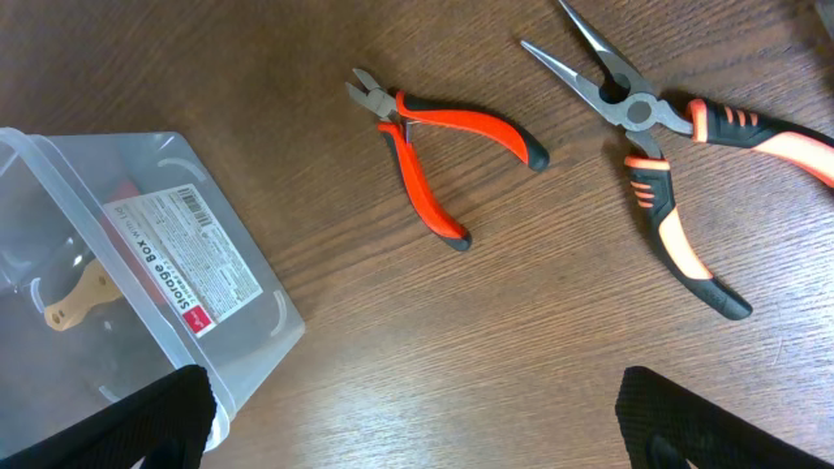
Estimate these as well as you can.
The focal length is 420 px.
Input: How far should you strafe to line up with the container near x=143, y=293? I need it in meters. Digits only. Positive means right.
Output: -0.133
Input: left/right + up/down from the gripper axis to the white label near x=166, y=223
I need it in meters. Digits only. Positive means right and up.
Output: (-0.140, -0.022)
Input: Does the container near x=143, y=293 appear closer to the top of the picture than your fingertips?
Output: yes
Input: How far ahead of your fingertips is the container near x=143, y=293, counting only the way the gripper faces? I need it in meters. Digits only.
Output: 0.102
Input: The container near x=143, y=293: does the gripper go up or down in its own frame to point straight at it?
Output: down
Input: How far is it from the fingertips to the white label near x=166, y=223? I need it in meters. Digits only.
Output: 0.202
